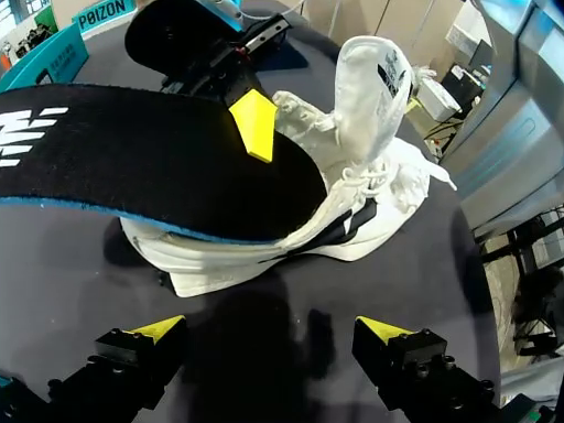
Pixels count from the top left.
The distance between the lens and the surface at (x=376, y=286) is twenty centimetres.
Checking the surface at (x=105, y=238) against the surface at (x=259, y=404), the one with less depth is the surface at (x=259, y=404).
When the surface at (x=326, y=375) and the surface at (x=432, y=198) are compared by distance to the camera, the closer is the surface at (x=326, y=375).
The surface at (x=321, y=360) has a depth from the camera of seventeen centimetres.
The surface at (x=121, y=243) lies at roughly nineteen centimetres from the camera.
